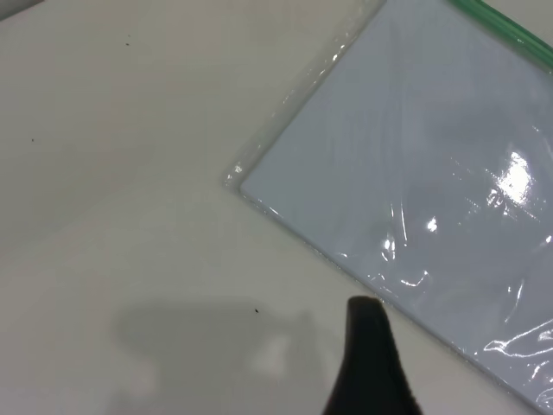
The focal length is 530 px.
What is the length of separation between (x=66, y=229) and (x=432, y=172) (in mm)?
253

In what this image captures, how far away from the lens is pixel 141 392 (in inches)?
12.90

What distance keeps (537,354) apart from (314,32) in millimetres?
276

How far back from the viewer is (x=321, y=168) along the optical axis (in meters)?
0.372

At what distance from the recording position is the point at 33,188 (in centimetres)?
35.1

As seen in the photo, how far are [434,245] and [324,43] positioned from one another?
0.169 meters

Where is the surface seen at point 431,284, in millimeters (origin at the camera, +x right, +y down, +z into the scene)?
(101, 48, 361)

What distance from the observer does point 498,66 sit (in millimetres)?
405

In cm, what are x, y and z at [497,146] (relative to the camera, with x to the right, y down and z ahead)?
(15.7, -4.9, 39.0)

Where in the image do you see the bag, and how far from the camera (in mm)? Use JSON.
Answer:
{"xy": [414, 155], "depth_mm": 381}

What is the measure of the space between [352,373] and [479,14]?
39.1cm

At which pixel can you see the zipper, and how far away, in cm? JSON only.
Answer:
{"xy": [501, 22], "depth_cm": 41.1}

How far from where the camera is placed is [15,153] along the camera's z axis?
35.5cm

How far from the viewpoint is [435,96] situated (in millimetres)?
393

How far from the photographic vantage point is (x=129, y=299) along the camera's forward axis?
340 mm

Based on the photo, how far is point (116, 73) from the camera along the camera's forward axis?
0.376 metres
